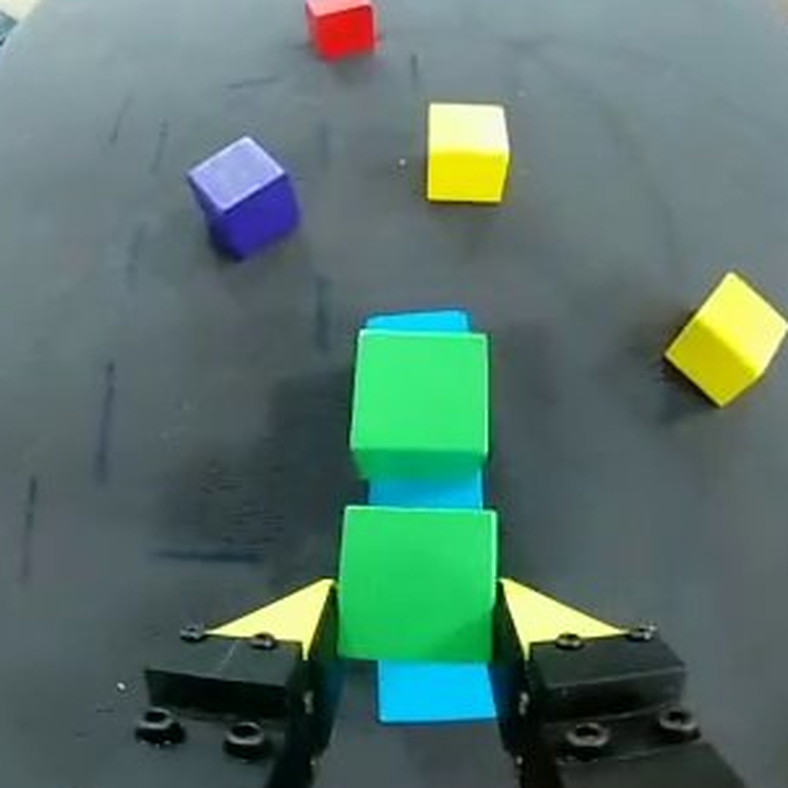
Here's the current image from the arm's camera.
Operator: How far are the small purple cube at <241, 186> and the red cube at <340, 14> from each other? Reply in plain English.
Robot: The estimated distance from the red cube at <340, 14> to the small purple cube at <241, 186> is 132 millimeters.
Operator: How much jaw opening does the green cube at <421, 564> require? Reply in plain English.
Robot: Measured across, the green cube at <421, 564> comes to 29 millimeters.
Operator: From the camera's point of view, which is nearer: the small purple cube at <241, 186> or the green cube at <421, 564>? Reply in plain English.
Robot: In the depth comparison of the small purple cube at <241, 186> and the green cube at <421, 564>, the closer one is the green cube.
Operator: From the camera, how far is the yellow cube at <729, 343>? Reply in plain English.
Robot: The distance from the camera to the yellow cube at <729, 343> is 162 millimeters.
